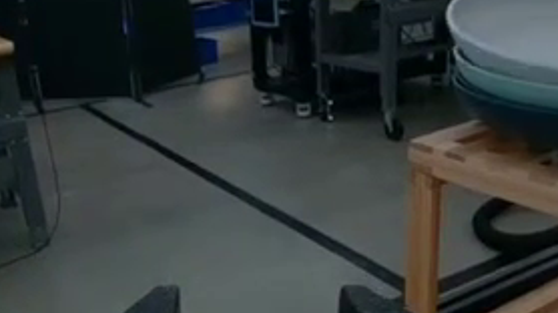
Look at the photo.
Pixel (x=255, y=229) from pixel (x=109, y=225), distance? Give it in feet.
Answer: 2.2
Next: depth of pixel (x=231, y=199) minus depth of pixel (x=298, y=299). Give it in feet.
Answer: 3.0
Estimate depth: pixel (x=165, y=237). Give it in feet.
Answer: 9.0
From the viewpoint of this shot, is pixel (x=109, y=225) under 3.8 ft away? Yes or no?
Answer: No
